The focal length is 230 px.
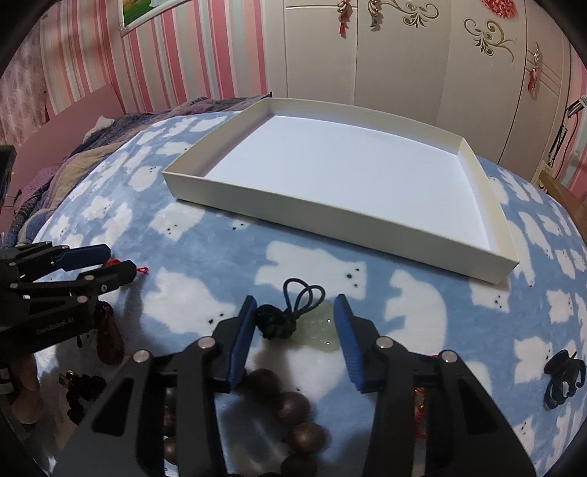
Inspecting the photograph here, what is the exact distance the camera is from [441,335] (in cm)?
11.9

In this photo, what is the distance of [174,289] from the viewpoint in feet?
0.482

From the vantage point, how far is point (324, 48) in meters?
0.694

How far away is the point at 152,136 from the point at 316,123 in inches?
12.43

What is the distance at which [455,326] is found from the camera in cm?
12.1

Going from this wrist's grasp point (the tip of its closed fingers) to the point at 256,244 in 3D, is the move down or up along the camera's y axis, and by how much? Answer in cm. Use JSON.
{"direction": "up", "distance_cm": 3.4}

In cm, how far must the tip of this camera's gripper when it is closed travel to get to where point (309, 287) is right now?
1.8

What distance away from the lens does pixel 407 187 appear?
21.5 cm

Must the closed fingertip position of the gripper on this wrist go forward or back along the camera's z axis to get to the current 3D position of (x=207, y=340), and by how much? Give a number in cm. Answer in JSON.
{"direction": "back", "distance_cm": 5.7}

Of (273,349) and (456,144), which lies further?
(456,144)

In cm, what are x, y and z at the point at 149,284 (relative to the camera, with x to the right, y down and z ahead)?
(-11.4, 3.4, 14.9)

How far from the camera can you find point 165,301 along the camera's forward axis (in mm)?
141

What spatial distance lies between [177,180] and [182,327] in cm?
13.2

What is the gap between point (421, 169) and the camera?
0.237 meters

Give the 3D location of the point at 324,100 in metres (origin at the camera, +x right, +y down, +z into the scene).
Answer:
(0.140, -0.645, 0.890)

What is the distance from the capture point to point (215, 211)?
198 millimetres

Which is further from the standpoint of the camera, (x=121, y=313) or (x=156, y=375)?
(x=121, y=313)

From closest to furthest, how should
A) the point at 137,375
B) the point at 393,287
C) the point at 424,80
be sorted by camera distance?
the point at 137,375, the point at 393,287, the point at 424,80

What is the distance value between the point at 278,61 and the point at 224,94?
96.6 cm

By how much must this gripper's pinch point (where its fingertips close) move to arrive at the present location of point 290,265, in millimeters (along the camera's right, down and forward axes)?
(-4, -19, 31)

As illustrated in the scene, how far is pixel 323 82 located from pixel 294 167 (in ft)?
2.847

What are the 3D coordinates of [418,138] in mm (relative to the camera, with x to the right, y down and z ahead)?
(189, -156, 281)

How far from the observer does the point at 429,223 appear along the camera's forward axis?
0.182 m

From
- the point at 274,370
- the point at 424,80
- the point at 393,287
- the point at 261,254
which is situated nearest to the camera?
the point at 274,370

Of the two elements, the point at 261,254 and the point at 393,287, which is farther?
the point at 261,254

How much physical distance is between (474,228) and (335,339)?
0.598ft

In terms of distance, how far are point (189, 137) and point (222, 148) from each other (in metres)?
0.108
